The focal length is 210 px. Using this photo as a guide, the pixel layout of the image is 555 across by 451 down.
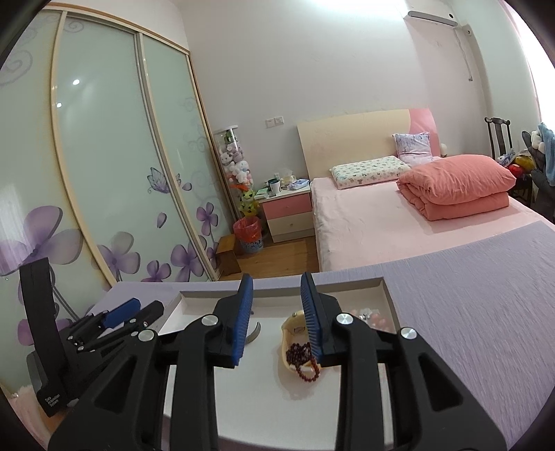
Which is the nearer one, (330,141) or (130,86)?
(130,86)

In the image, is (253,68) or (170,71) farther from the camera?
(253,68)

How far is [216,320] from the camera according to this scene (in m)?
0.08

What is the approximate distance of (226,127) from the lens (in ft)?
6.04

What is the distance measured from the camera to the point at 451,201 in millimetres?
796

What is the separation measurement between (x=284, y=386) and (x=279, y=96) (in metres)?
2.20

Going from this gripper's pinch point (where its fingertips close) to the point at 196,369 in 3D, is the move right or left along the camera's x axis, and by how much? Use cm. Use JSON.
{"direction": "left", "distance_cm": 2.6}

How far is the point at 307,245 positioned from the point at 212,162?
126.9 centimetres

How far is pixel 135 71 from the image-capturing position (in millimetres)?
986

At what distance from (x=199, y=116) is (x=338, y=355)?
2.32 metres

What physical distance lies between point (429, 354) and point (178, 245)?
1528 millimetres

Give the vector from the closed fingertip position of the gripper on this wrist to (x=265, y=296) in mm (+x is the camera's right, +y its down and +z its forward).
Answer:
(-17, 67, 171)

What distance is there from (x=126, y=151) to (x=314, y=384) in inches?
54.32

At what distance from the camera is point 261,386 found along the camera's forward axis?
186 mm

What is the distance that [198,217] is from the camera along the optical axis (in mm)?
1659

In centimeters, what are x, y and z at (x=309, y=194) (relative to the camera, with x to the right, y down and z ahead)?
(28.6, -26.9, 184.5)

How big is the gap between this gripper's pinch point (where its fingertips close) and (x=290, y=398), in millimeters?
145

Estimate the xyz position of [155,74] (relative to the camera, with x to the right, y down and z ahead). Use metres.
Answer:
(-0.973, -1.213, 1.184)

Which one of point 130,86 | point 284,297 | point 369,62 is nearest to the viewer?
point 284,297

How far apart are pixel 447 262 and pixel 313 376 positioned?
27.7 cm

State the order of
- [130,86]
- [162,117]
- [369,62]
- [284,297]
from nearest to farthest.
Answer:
[284,297], [130,86], [162,117], [369,62]

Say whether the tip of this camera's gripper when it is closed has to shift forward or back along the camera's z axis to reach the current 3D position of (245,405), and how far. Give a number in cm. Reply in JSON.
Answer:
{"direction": "forward", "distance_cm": 3.7}

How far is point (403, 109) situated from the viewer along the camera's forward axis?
169.1 cm

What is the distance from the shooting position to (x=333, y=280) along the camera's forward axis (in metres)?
0.32

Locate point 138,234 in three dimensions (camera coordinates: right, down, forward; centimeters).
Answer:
(-78.8, 5.1, 103.3)

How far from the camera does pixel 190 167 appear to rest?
5.440 feet
